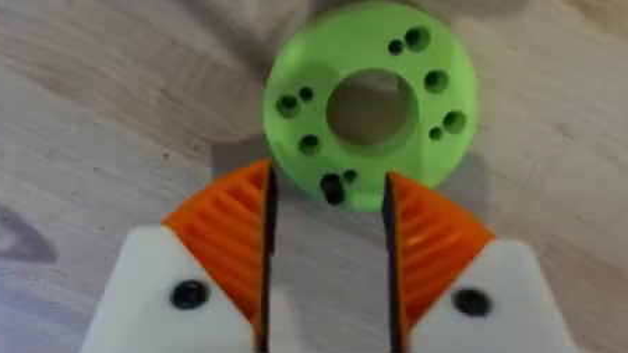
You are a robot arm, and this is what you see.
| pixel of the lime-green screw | lime-green screw not found |
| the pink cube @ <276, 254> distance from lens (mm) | pink cube not found |
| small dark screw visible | true |
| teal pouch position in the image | not in frame |
